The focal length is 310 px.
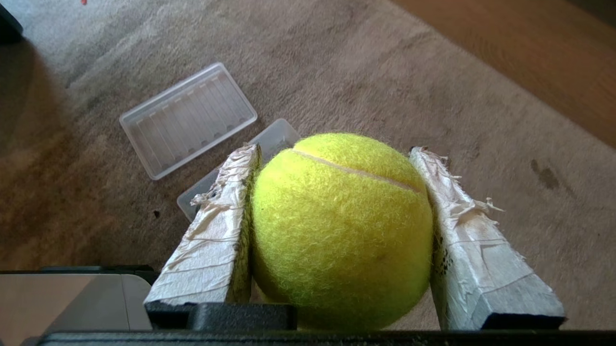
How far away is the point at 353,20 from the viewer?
2.587ft

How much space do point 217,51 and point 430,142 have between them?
21.92 inches

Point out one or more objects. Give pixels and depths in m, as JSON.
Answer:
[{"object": "box", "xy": [275, 139], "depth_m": 0.677}]

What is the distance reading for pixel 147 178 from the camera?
67.5 cm

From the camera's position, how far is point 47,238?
2.105ft

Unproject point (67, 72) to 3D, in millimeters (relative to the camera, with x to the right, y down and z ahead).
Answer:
(-589, -251, 752)

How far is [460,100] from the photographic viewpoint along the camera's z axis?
0.722 metres

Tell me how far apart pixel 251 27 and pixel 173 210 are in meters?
0.490

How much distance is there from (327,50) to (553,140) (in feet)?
1.845

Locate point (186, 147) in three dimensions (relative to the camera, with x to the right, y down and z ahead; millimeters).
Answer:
(-272, -60, 690)

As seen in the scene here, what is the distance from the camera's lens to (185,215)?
650 millimetres

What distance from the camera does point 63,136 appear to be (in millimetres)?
704

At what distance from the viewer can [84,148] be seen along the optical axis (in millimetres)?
695

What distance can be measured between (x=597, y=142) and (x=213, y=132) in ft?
2.864

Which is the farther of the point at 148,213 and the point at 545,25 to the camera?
the point at 545,25

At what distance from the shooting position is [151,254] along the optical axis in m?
0.630
